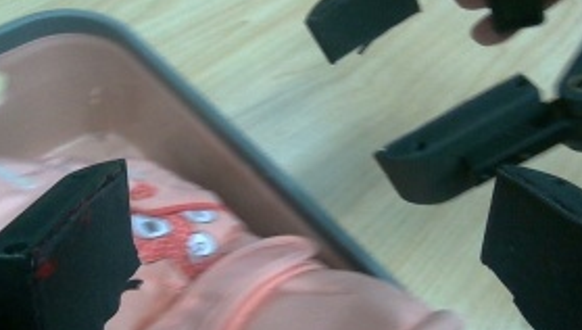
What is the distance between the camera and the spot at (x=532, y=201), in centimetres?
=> Its depth is about 8.5 cm.
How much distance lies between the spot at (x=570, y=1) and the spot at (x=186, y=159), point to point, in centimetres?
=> Looks like 43.2 cm.
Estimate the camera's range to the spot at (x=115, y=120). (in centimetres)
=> 26.9 cm or so.
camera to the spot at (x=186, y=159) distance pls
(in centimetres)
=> I'd estimate 23.4 cm.
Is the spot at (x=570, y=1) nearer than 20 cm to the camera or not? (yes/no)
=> No
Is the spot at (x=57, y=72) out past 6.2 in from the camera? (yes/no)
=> Yes
